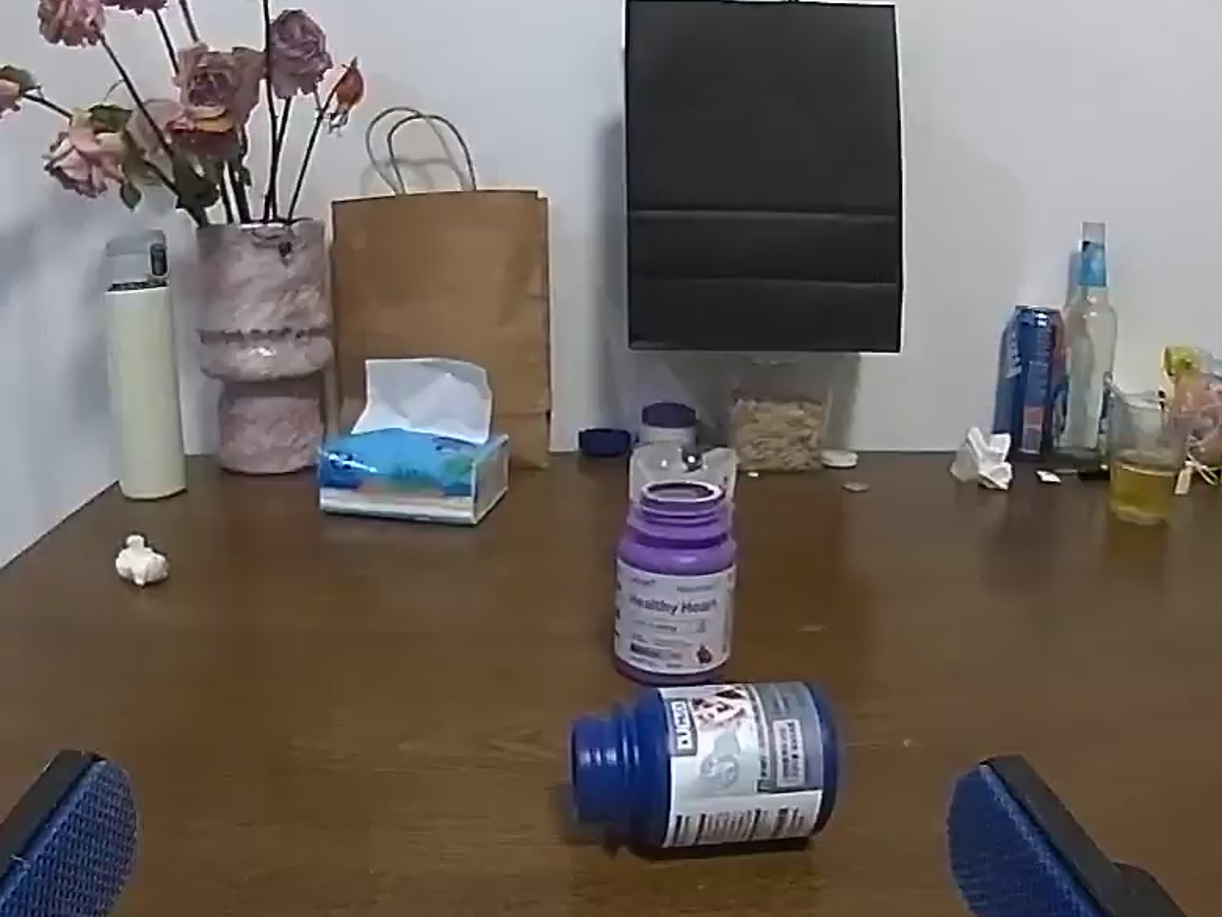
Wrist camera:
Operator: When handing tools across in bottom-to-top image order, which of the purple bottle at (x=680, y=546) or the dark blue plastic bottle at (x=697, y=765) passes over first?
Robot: the dark blue plastic bottle
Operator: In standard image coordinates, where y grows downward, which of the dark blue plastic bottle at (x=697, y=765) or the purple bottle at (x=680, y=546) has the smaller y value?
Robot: the purple bottle
